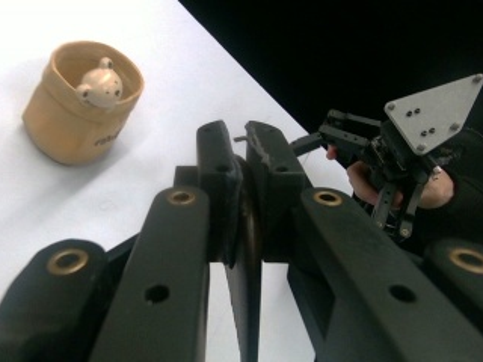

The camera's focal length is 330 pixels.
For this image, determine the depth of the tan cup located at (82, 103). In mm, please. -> 226 mm
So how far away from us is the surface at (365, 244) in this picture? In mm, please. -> 67 mm
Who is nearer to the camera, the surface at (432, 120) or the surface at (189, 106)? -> the surface at (432, 120)
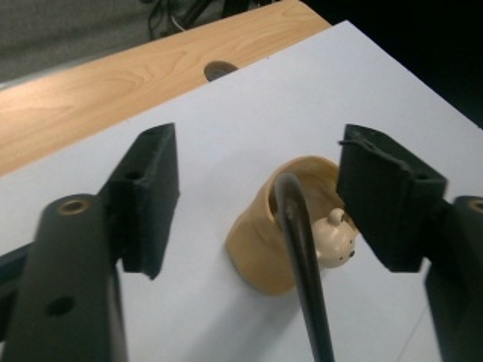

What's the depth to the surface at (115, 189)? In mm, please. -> 79 mm
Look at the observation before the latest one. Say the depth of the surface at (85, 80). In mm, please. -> 216 mm
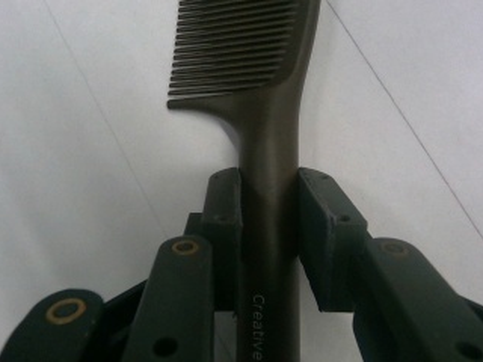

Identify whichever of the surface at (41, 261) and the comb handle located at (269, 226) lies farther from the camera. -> the surface at (41, 261)
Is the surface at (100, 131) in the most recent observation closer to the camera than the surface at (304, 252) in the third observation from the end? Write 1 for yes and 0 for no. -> 0
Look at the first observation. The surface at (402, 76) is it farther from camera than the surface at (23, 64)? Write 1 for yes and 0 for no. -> 1
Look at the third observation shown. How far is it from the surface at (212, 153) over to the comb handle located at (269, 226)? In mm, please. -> 40 mm
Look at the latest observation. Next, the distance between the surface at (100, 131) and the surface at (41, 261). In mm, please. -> 49 mm
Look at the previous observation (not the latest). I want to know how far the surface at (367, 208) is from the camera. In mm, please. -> 98 mm
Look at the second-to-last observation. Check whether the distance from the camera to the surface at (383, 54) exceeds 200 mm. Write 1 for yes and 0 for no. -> 1
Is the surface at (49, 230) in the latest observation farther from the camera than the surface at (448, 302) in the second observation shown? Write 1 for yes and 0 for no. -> 1
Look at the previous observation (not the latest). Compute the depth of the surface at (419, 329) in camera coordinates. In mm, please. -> 272 mm
